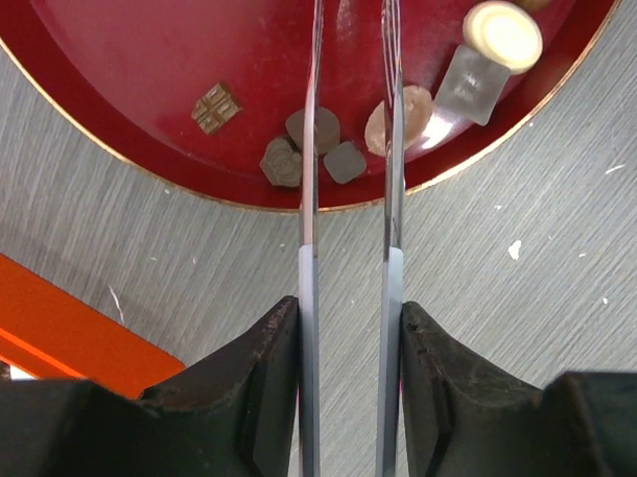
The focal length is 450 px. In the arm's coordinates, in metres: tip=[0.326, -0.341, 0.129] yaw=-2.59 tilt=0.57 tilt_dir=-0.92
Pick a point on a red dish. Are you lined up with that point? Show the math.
Red dish: pixel (122, 60)
Where the gripper would land: (363, 226)
Gap right in the picture ≈ -0.121 m
Gap up in the picture ≈ 0.087 m
Picture right, in the arm's axes = (cos(yaw), sin(yaw)) = (cos(-2.59), sin(-2.59)) = (-0.852, -0.524)
Picture up, in the arm's axes = (-sin(yaw), cos(yaw)) = (0.524, -0.852)
Move = gap right × picture right + gap up × picture up = -0.121 × (-0.852, -0.524) + 0.087 × (0.524, -0.852) = (0.149, -0.011) m
Goal = tip + move = (0.326, -0.341) + (0.149, -0.011) = (0.475, -0.352) m
Length of the move = √(0.149² + (-0.011)²) = 0.149 m
Lined up (within 0.02 m)? 0.149 ≥ 0.02, so no
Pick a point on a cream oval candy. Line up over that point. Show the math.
Cream oval candy: pixel (500, 30)
Where the gripper would land: (363, 226)
Gap right in the picture ≈ 0.062 m
Gap up in the picture ≈ 0.096 m
Picture right, in the arm's axes = (cos(yaw), sin(yaw)) = (cos(-2.59), sin(-2.59)) = (-0.852, -0.524)
Picture up, in the arm's axes = (-sin(yaw), cos(yaw)) = (0.524, -0.852)
Move = gap right × picture right + gap up × picture up = 0.062 × (-0.852, -0.524) + 0.096 × (0.524, -0.852) = (-0.003, -0.114) m
Goal = tip + move = (0.326, -0.341) + (-0.003, -0.114) = (0.323, -0.455) m
Length of the move = √((-0.003)² + (-0.114)²) = 0.114 m
Lined up before moving (within 0.02 m)? 0.114 ≥ 0.02, so no
